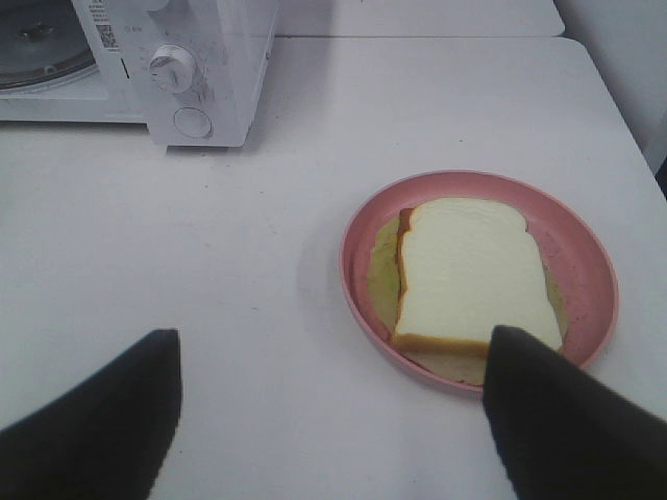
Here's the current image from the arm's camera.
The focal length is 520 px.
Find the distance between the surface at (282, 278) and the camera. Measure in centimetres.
around 42.9 centimetres
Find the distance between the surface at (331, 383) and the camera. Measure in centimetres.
around 36.7 centimetres
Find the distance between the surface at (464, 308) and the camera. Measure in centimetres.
around 35.4 centimetres
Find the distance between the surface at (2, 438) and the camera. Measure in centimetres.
around 7.5 centimetres
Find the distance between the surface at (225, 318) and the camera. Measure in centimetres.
around 40.6 centimetres
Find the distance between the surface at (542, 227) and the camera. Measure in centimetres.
around 44.5 centimetres
